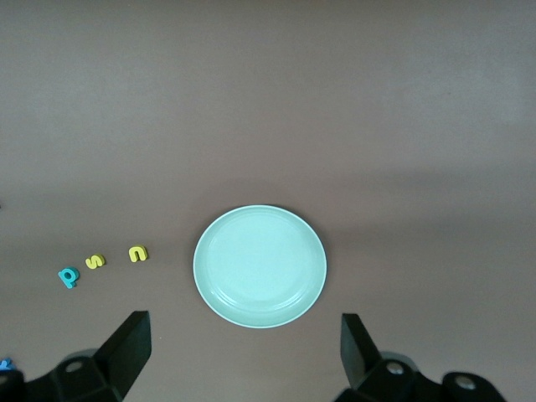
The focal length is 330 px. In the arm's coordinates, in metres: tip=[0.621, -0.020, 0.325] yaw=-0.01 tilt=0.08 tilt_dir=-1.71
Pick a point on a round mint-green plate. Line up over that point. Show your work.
Round mint-green plate: at (261, 264)
Going straight down, the gripper lands at: (262, 199)
Error right in the picture ≈ -0.004 m
Error up in the picture ≈ -0.101 m
Picture right, in the arm's axes = (cos(yaw), sin(yaw)) = (cos(-0.01), sin(-0.01)) = (1.000, -0.010)
Picture up, in the arm's axes = (-sin(yaw), cos(yaw)) = (0.010, 1.000)
Move = error right × picture right + error up × picture up = -0.004 × (1.000, -0.010) + (-0.101) × (0.010, 1.000) = (-0.005, -0.101) m
New position = tip + move = (0.621, -0.020) + (-0.005, -0.101) = (0.616, -0.121) m
Length of the move = √((-0.005)² + (-0.101)²) = 0.101 m
Lined up before moving (within 0.02 m)? 0.101 ≥ 0.02, so no
